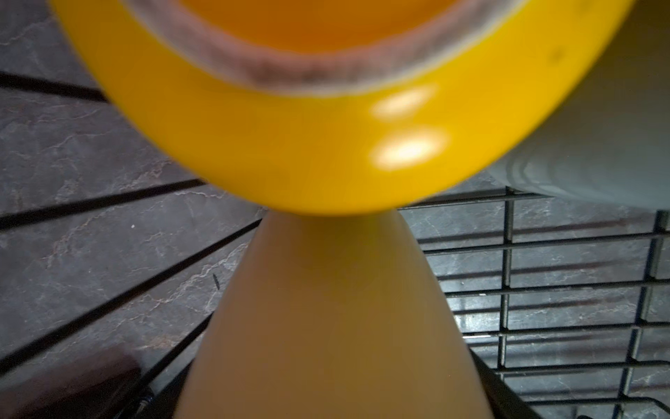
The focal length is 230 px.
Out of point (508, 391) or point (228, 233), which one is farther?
point (228, 233)

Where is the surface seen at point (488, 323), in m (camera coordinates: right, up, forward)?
(0.109, -0.075, 0.164)

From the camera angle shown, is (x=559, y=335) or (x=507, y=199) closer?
(x=507, y=199)

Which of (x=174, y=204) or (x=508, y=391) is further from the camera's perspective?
(x=174, y=204)

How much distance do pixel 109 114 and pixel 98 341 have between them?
15.6 cm

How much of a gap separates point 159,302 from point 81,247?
62 mm

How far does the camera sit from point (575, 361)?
0.556ft

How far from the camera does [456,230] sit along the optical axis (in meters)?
0.15

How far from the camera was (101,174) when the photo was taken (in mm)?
152

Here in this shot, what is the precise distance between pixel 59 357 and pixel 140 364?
0.06 metres

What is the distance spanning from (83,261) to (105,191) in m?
0.05

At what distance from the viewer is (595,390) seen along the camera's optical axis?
0.572 ft

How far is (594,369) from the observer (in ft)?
0.56

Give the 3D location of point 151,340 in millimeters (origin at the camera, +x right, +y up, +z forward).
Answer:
(-136, -92, 176)

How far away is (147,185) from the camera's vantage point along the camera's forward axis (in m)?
0.15

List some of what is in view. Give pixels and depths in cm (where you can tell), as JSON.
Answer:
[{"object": "yellow mug", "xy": [290, 156]}, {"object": "pale green mug", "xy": [604, 133], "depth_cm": 6.1}]

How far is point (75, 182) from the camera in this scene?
0.15 metres

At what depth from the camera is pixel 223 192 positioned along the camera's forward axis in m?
0.15
